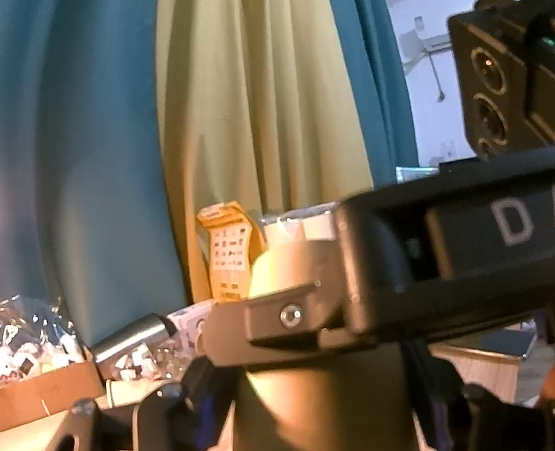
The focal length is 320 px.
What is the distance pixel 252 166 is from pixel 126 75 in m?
0.378

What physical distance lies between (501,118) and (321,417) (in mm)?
116

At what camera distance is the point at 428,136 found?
2.090 meters

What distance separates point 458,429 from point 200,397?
68 millimetres

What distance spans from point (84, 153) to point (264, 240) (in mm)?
374

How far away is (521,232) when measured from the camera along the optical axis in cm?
3.3

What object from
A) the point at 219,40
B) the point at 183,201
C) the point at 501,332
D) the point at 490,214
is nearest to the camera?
the point at 490,214

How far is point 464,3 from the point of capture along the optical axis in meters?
1.752

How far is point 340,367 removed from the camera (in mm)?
75

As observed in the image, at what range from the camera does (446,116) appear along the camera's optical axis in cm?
199.7

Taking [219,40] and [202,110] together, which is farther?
[219,40]

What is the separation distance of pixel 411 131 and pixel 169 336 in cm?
168.1

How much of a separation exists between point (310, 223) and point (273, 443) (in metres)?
0.471

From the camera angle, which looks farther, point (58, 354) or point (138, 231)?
point (138, 231)

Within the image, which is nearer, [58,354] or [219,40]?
[58,354]

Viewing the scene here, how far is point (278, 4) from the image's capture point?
2.727 ft

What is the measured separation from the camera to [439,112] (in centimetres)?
202.8

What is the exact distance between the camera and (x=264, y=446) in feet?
0.220

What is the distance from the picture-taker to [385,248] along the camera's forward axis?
42mm

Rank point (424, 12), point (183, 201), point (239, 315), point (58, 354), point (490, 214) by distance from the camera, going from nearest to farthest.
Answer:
point (490, 214) → point (239, 315) → point (58, 354) → point (183, 201) → point (424, 12)

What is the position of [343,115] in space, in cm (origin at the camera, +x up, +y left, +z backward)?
(38.0, -21.5, -101.5)

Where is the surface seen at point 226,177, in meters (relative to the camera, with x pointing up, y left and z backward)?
(0.115, 0.121, -0.738)

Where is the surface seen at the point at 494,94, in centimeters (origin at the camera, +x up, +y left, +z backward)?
(4.9, -7.4, -8.5)
